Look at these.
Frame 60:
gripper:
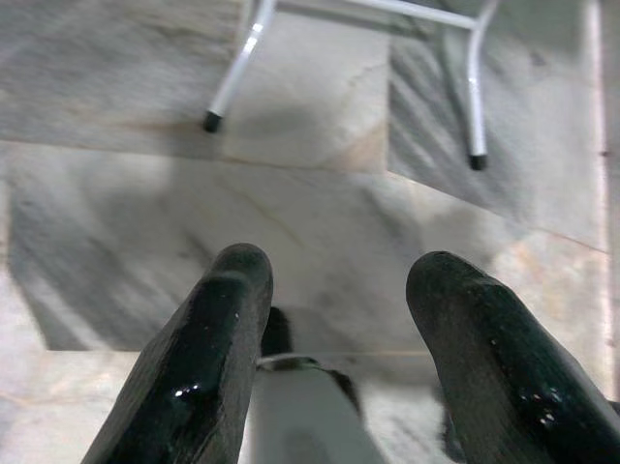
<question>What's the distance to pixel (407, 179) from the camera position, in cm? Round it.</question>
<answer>73</answer>
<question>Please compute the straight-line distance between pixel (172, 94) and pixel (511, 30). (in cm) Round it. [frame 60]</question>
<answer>73</answer>
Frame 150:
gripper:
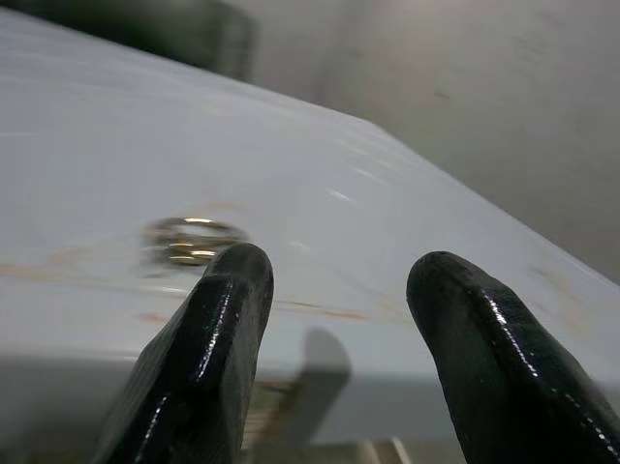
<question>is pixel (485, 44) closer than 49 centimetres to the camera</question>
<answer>No</answer>
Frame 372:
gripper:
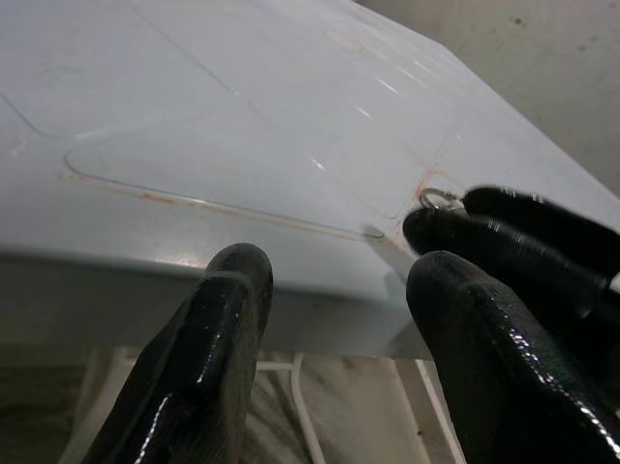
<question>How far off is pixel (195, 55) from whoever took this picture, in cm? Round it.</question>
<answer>23</answer>
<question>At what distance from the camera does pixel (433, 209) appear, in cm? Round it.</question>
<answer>18</answer>
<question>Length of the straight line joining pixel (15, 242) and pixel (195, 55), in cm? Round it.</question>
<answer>17</answer>
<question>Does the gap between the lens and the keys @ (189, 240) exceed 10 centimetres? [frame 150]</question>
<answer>Yes</answer>
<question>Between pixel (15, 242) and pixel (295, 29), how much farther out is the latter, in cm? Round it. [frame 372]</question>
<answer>30</answer>
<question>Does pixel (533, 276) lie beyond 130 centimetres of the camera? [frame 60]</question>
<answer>No</answer>
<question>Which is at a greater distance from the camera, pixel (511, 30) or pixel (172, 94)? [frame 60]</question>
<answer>pixel (511, 30)</answer>
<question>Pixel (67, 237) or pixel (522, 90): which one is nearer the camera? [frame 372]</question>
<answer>pixel (67, 237)</answer>
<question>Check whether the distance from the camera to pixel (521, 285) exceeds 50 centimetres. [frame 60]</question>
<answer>Yes</answer>
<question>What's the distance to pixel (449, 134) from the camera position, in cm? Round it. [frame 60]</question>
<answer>77</answer>
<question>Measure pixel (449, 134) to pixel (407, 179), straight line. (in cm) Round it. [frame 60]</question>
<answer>14</answer>
